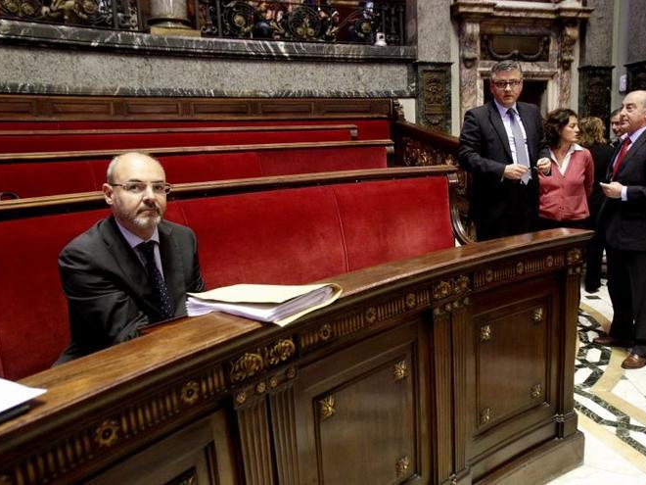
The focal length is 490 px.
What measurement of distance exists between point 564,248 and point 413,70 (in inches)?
179

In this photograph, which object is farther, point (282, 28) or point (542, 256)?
point (282, 28)

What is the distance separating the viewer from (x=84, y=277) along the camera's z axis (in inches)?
48.1

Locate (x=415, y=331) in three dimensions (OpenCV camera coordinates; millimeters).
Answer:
(251, 241, 1322)

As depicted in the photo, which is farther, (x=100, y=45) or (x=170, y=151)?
(x=100, y=45)

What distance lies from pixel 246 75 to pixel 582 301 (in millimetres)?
3727

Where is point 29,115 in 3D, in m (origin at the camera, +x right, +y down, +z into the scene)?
(-2.36, -1.03, 4.10)

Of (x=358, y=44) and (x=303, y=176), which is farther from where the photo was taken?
(x=358, y=44)

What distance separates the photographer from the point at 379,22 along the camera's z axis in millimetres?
5731

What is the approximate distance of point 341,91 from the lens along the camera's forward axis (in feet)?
17.6

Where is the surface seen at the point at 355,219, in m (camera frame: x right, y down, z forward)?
(0.13, -0.09, 1.90)

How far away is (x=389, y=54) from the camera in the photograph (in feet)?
18.1

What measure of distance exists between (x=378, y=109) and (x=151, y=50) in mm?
2369

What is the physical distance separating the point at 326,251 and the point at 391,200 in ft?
1.20

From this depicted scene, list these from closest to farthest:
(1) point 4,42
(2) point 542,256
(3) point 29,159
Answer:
1. (2) point 542,256
2. (3) point 29,159
3. (1) point 4,42

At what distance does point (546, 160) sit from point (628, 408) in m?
1.19

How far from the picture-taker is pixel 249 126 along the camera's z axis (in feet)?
13.7

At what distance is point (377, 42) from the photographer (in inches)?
221

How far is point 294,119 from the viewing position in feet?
16.0

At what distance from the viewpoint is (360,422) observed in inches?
47.4

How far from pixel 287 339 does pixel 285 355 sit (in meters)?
0.03

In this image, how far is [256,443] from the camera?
0.98 metres

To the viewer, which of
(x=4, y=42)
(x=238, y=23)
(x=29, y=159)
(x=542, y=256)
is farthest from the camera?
(x=238, y=23)
